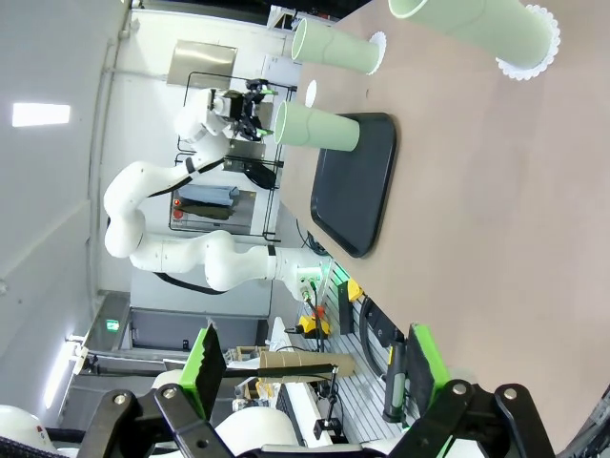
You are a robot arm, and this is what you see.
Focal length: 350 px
- Check which of the point at (344, 343) and the point at (288, 189) is farther from the camera.
= point at (288, 189)
- distance the point at (124, 117) and the point at (76, 174)
I need it in metres. A rough figure will do.
= 1.0
- Does the point at (76, 174) appear deeper in the image than the point at (518, 223)? Return a boolean.
= true
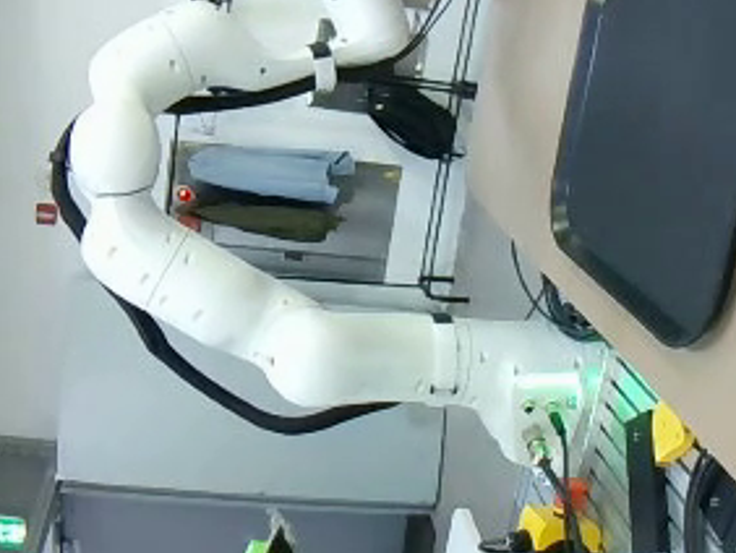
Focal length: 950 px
- Check which of the point at (426, 335) and the point at (418, 157) is farther from the camera.
= point at (418, 157)
- distance the point at (458, 196) and the point at (361, 499)
I need it in metres. A rough figure will do.
= 1.7
- Does the point at (645, 423) appear deeper in the image than the point at (458, 196)? Return a boolean.
= false
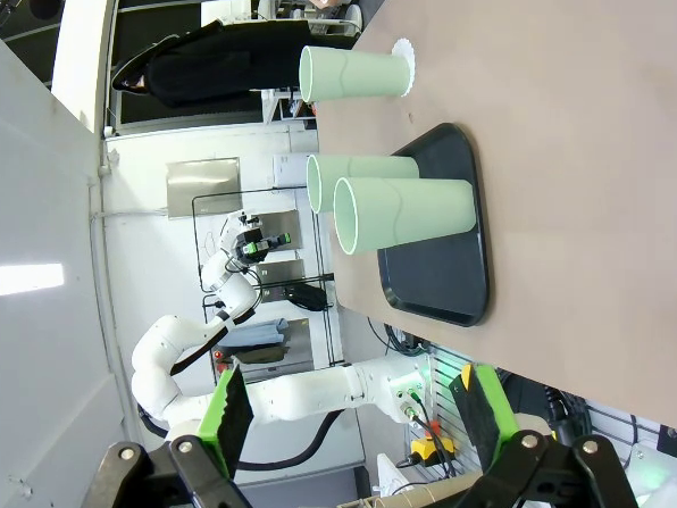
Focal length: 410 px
- Check which of the point at (451, 189) and the point at (615, 331) is farther from the camera.
= point at (451, 189)
- distance the point at (358, 492) and the point at (80, 173)
I need it in metres. A rough figure will do.
= 4.9
- Does the point at (80, 173) appear deeper in the image than the point at (0, 200)? Return a boolean.
= true
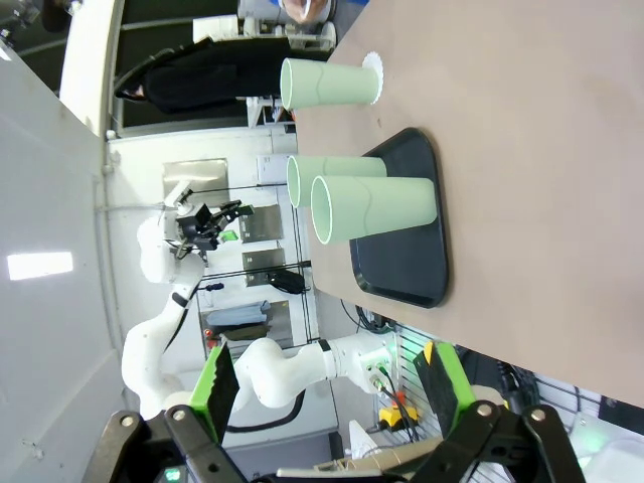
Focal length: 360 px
- Check which of the point at (477, 29) and the point at (50, 355) is farther from the camera.
= point at (50, 355)
- distance the point at (86, 403) and the point at (50, 355)
I need it in metres. A rough figure will do.
= 0.7
- Does the point at (576, 168) appear deeper in the image than the point at (86, 403)? Return a boolean.
= false
